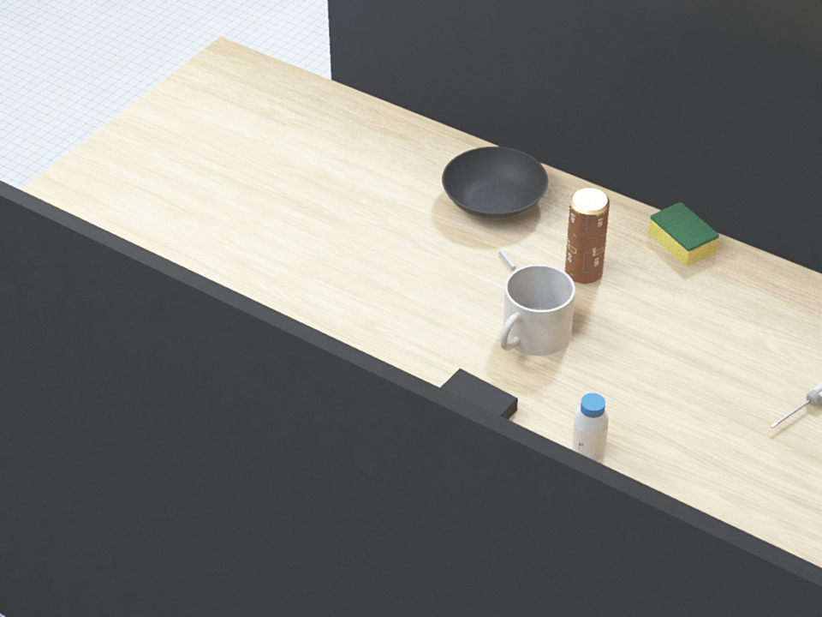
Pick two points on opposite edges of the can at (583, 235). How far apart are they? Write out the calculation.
True span ≈ 5.1 cm
Edges: (568, 235), (605, 237)
Apparent span = √((605 − 568)² + (237 − 235)²) = 37 px
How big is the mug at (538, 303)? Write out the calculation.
True span ≈ 12.2 cm
Edges: (533, 355), (542, 265)
Apparent span = √((542 − 533)² + (355 − 265)²) = 90 px
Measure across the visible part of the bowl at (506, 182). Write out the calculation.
True span ≈ 15.2 cm
Edges: (442, 182), (547, 182)
Apparent span = 547 − 442 = 105 px
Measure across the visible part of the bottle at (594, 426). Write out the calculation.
True span ≈ 4.2 cm
Edges: (573, 424), (607, 428)
Apparent span = √((607 − 573)² + (428 − 424)²) = 34 px
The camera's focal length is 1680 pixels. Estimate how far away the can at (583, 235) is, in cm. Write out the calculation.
Depth = focal length × true span ÷ apparent span = 1680 × 5.1 ÷ 37 = 231.6 cm
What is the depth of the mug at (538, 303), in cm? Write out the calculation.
Depth = focal length × true span ÷ apparent span = 1680 × 12.2 ÷ 90 = 227.7 cm
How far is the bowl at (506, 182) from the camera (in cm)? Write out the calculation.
Depth = focal length × true span ÷ apparent span = 1680 × 15.2 ÷ 105 = 243.2 cm
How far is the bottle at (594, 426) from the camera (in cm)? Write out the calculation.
Depth = focal length × true span ÷ apparent span = 1680 × 4.2 ÷ 34 = 207.5 cm
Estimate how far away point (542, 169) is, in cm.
243.4
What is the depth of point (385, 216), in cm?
242.3
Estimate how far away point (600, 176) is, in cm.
289.6
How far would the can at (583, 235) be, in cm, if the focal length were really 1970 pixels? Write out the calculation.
Depth = focal length × true span ÷ apparent span = 1970 × 5.1 ÷ 37 = 271.5 cm
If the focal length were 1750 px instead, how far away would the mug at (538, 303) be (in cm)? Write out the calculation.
Depth = focal length × true span ÷ apparent span = 1750 × 12.2 ÷ 90 = 237.2 cm
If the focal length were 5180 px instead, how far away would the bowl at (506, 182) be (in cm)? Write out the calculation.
Depth = focal length × true span ÷ apparent span = 5180 × 15.2 ÷ 105 = 749.9 cm
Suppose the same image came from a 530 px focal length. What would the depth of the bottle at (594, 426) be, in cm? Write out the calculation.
Depth = focal length × true span ÷ apparent span = 530 × 4.2 ÷ 34 = 65.5 cm
